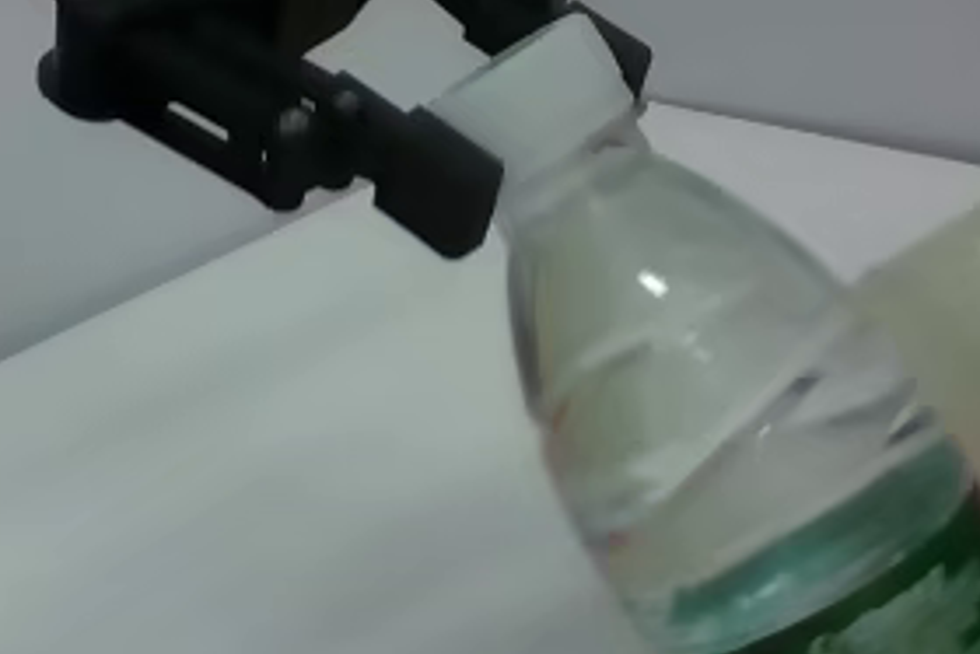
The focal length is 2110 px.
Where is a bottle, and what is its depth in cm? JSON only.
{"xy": [782, 515], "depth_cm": 32.4}
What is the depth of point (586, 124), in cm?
34.4
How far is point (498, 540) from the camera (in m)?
0.599
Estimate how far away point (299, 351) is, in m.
0.789
